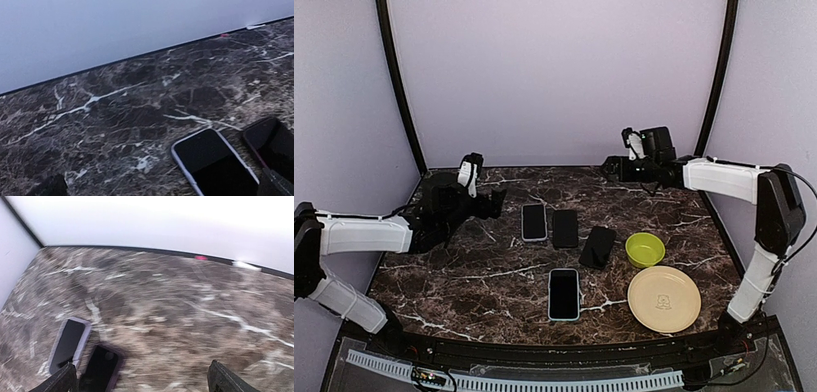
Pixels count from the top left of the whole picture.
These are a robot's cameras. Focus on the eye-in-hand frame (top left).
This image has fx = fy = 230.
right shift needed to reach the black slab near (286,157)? yes
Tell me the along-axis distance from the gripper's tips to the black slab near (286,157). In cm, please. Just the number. 14.4
